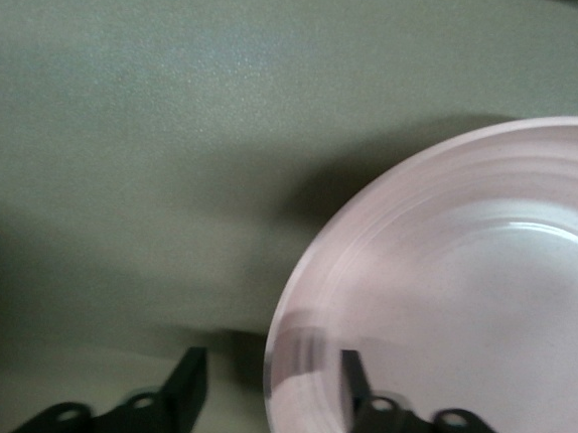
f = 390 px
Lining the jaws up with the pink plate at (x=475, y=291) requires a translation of 3 in to the right and 2 in up.
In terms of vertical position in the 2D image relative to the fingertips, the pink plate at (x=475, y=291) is further up.
